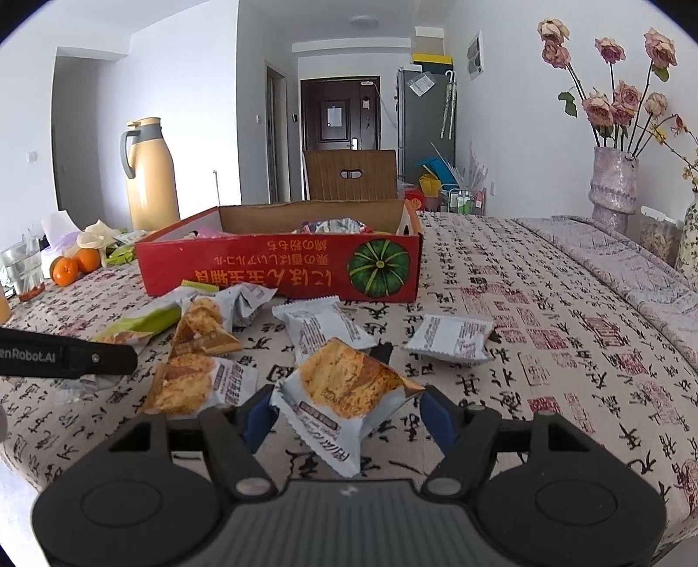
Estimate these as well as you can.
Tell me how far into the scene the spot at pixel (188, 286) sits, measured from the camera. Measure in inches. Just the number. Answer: 12.7
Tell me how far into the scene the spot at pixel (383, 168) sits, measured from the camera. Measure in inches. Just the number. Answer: 50.7
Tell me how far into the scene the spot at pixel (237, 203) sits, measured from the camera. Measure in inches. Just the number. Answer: 109.0
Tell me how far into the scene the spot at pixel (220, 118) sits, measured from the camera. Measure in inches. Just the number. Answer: 94.0
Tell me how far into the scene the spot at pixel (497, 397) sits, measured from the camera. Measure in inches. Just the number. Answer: 7.8
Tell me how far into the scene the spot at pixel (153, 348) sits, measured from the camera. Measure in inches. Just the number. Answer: 10.0
